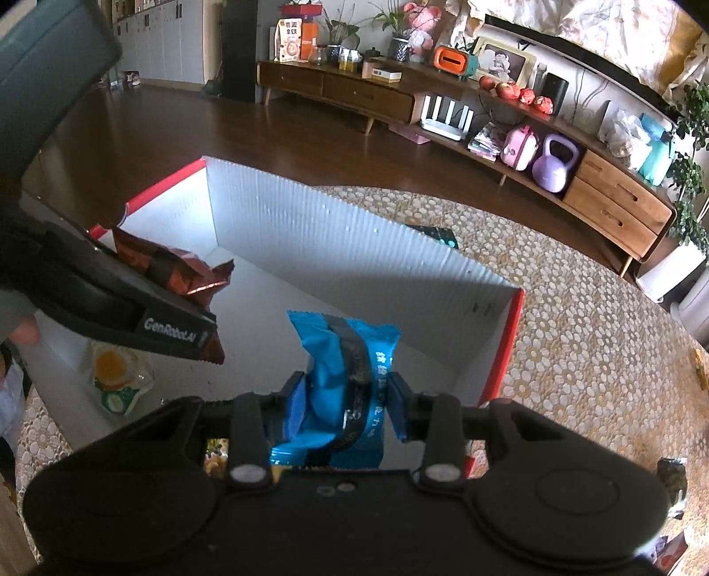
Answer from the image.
Say which is more distant from the camera: the table at pixel column 576, row 355 or the long low sideboard at pixel column 443, row 111.
A) the table
B) the long low sideboard
Answer: B
Would you say the surface at column 495, row 516 is behind the surface at column 377, row 158, depth-wise, from the camera's view?
A) No
B) Yes
Answer: A
Is the blue packet at pixel column 328, row 355 farther from the camera than the surface at column 99, row 192?
A) No
B) Yes
Answer: A
how far away is the yellow-and-green packet at pixel column 118, row 381 from the camera in this shot
A) 0.04 m
B) 0.09 m
C) 0.19 m
D) 0.41 m
Answer: C
How far off is the table at pixel column 576, row 355 from the yellow-and-green packet at pixel column 118, row 381?
A) 0.29 m
B) 0.20 m
C) 0.14 m
D) 0.42 m
Answer: D
Along the viewing direction, how far away is the surface at column 361, row 116?
A) 18.02 m
B) 1.83 m
C) 3.92 m
D) 8.40 m
Answer: B
Figure out whether the surface at column 226, row 169 or the surface at column 126, row 96 is nearer the camera.
A) the surface at column 126, row 96
B) the surface at column 226, row 169
Answer: B
Distance from the long low sideboard at pixel column 443, row 111 to the surface at column 377, row 158?
A) 0.26 m
B) 0.45 m
C) 0.77 m
Answer: B
